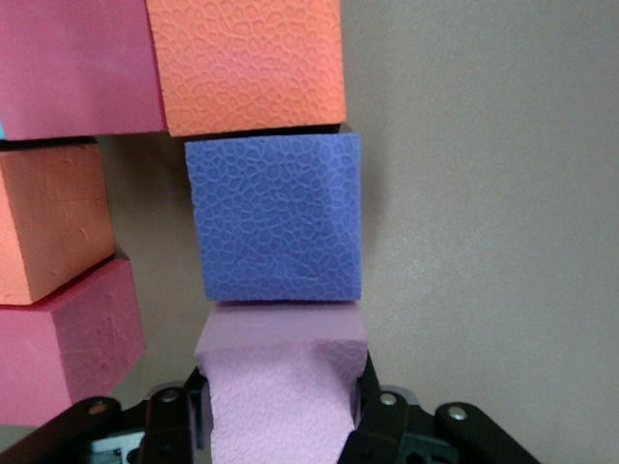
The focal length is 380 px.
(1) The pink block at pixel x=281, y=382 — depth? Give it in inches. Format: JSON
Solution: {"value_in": 5.2}
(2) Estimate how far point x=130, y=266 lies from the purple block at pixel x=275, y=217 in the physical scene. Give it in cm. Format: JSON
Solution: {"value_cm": 11.8}
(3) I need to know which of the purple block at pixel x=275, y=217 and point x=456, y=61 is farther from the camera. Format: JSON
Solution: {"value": "point x=456, y=61"}
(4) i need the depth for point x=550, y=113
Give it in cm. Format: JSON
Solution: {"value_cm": 16.8}
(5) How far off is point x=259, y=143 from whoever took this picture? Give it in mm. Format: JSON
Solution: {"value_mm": 121}
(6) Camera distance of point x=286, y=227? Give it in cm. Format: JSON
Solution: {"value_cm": 12.9}
